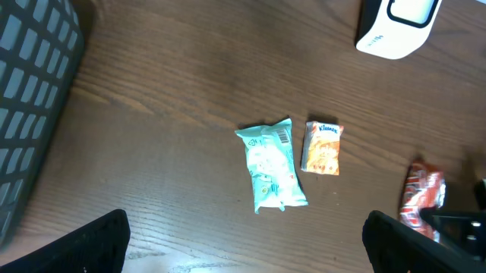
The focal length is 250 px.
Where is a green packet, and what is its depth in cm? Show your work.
Position in the image: (267, 139)
Edge pixels: (263, 125), (283, 210)
Span in pixels = √((283 - 263)² + (210 - 125)²) = 87 px
True span ≈ 12.2 cm
Depth = focal length · true span / span in pixels = 250 · 12.2 / 87 = 35.1 cm
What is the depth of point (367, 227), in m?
0.094
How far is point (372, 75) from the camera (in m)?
0.406
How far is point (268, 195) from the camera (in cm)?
33.2
